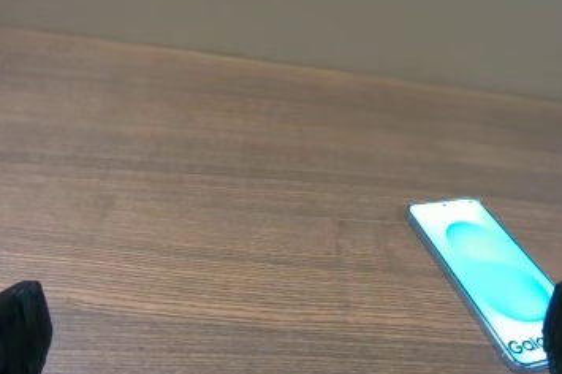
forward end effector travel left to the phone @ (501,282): 194 mm.
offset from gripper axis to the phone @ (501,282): Right 134 mm, down 175 mm.
